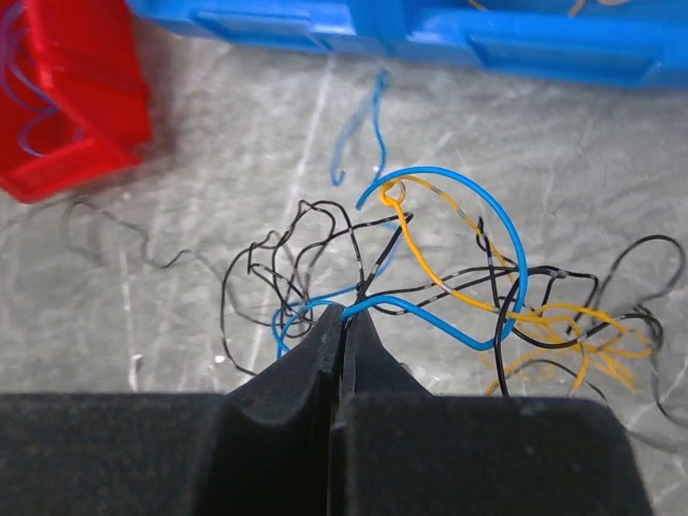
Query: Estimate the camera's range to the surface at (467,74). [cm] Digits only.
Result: 24.6
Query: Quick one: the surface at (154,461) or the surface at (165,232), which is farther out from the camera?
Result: surface at (165,232)
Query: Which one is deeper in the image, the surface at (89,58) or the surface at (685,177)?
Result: surface at (89,58)
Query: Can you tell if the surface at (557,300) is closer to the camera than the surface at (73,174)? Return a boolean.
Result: True
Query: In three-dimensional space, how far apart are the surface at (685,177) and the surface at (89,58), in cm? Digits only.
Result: 33.9
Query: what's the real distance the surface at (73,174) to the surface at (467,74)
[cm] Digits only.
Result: 27.0
